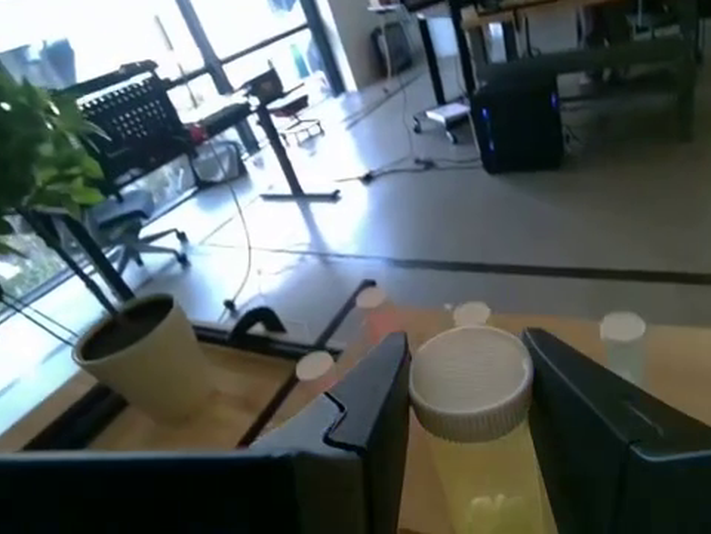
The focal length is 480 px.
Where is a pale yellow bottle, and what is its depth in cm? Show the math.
Pixel: (471, 365)
Edges: (429, 437), (528, 427)
Apparent size = √((528 - 429)² + (437 - 427)²) = 100 px
Physical size ≈ 2.0 cm
Depth = focal length · physical size / apparent size = 480 · 2.0 / 100 = 9.6 cm
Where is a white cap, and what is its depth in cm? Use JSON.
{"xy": [624, 325], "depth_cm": 29.6}
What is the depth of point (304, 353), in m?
0.668
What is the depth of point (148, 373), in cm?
58.2
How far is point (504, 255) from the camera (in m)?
2.241
